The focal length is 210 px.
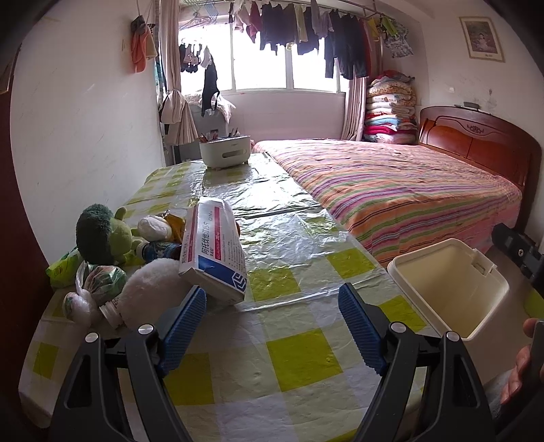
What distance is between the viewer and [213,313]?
209 millimetres

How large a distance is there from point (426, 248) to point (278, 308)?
0.836 feet

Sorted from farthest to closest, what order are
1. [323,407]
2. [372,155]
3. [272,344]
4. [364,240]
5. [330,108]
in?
[330,108] → [372,155] → [364,240] → [272,344] → [323,407]

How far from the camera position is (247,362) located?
0.522ft

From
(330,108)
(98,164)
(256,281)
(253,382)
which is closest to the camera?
(253,382)

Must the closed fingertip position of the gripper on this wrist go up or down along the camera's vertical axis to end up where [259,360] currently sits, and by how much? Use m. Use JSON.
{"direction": "down", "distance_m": 0.081}

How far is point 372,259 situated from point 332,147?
108.8cm

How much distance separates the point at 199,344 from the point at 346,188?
49.3 cm

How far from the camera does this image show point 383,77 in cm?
185.1

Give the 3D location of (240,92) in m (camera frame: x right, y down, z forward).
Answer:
(-0.395, -1.767, 2.226)

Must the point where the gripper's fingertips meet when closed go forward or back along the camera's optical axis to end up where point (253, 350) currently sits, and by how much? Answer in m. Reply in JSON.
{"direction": "forward", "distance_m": 0.041}

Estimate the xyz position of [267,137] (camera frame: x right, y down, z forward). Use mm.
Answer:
(-59, -1247, 2605)

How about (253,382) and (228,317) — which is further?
(228,317)

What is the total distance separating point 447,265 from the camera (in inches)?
11.40

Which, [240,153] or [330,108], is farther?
[330,108]

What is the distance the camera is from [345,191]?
510 millimetres

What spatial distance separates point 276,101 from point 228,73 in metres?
0.74

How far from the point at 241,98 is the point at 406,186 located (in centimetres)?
247.1

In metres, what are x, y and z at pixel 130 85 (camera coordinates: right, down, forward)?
(-0.821, -0.845, 0.775)

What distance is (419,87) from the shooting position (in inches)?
66.38

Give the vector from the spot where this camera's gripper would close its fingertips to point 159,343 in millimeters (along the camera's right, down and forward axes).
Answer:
(-45, 11, -64)

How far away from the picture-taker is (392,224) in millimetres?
421

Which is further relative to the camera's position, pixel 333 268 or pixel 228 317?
pixel 333 268

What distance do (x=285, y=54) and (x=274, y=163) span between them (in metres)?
2.46

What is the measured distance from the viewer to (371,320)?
0.08 metres

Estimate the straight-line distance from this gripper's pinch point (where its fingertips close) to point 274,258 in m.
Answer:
0.16

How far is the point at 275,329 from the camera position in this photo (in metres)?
0.19
